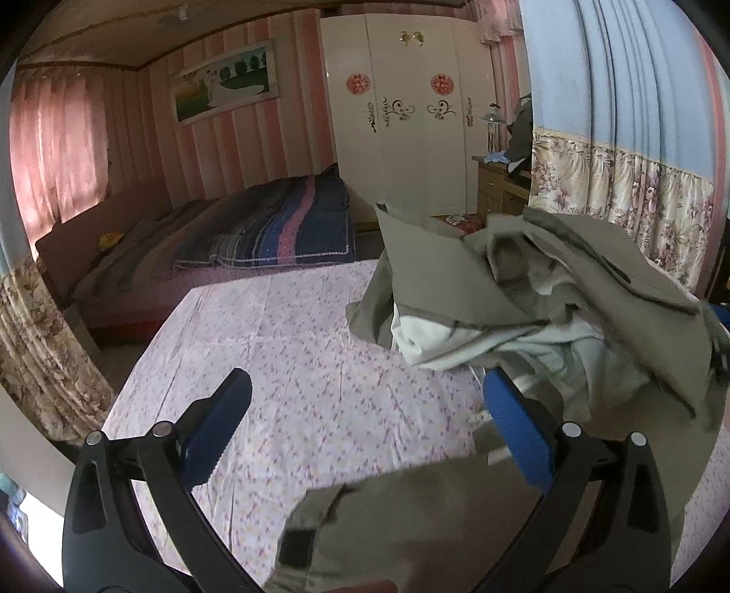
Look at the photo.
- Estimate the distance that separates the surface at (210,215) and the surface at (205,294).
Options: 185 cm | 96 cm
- 185 cm
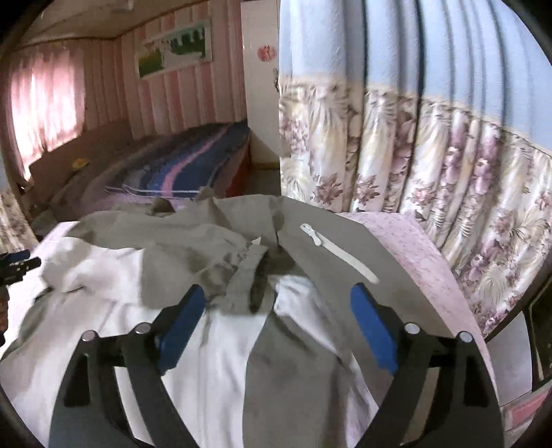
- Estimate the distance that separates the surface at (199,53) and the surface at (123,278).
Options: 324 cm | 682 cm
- 324 cm
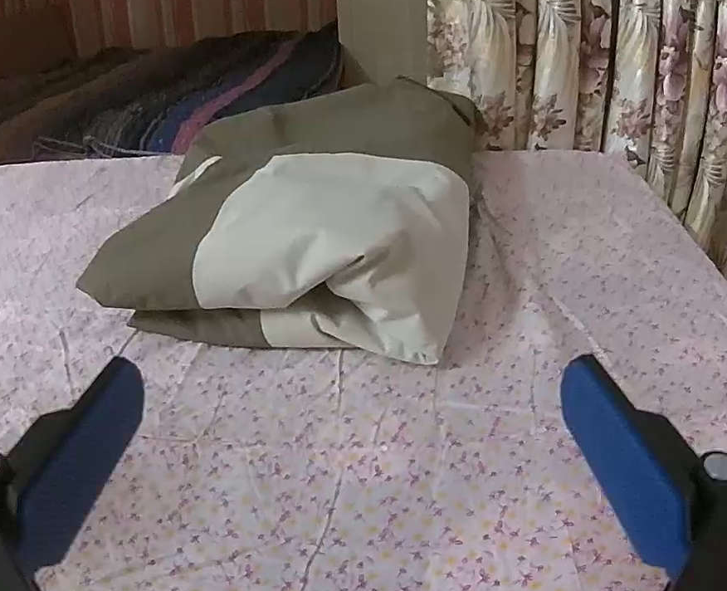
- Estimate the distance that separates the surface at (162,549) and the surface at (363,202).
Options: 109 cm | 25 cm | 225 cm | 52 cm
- 25 cm
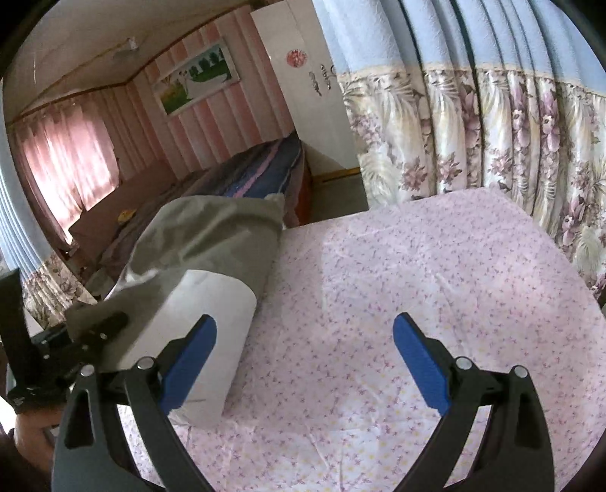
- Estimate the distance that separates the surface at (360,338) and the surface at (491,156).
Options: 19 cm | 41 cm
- 41 cm
